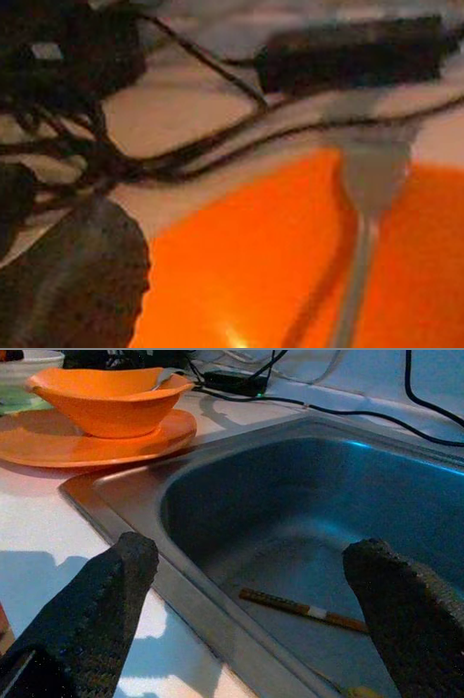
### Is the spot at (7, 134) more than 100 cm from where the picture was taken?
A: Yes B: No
B

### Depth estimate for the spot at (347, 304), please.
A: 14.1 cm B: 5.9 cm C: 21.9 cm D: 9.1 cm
C

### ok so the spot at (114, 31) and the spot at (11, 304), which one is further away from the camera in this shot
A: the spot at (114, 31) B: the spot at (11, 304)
A

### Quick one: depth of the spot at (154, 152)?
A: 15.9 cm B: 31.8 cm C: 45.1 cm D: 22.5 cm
C

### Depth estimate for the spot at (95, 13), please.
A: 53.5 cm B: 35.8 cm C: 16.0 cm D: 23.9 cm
A

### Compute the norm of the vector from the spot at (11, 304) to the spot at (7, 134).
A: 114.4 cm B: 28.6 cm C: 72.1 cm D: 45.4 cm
D

